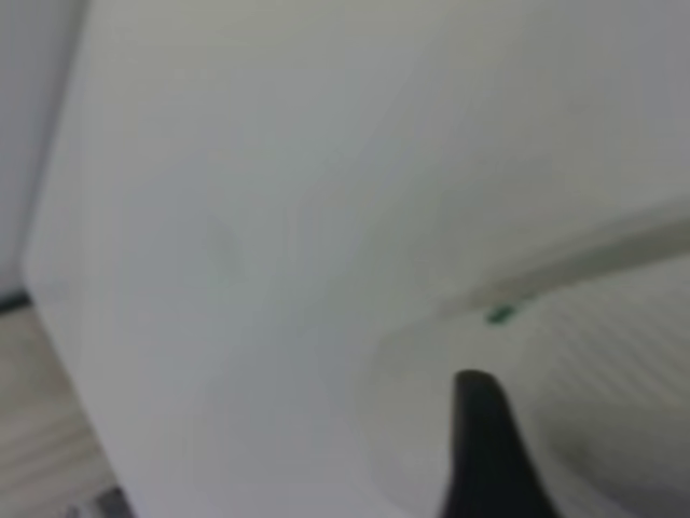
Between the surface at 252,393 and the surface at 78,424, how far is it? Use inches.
12.9 inches
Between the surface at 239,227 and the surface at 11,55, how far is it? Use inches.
7.4 inches
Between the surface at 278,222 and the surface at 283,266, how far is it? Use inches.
0.8 inches
